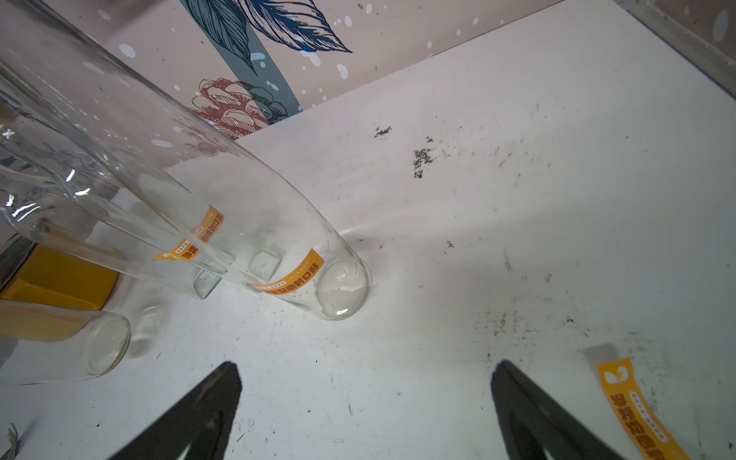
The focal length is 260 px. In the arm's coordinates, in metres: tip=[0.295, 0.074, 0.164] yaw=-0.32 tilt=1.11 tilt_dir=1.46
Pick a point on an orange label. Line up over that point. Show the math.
Orange label: at (657, 446)
Where the gripper would land: (441, 399)
Gap right in the image ≈ 0.127 m
Gap up in the image ≈ -0.023 m
Image right, in the arm's axes = (cos(yaw), sin(yaw)) = (cos(-0.32), sin(-0.32)) = (0.949, -0.315)
Image up, in the arm's axes = (-sin(yaw), cos(yaw)) = (0.315, 0.949)
Move = gap right * image right + gap up * image up = 0.127 * (0.949, -0.315) + (-0.023) * (0.315, 0.949) = (0.113, -0.062) m
Target = tip + move = (0.295, 0.074) + (0.113, -0.062) = (0.408, 0.012) m
Length of the move = sqrt(0.113^2 + (-0.062)^2) = 0.129 m
Lined up already (within 0.02 m)? 0.129 >= 0.02, so no
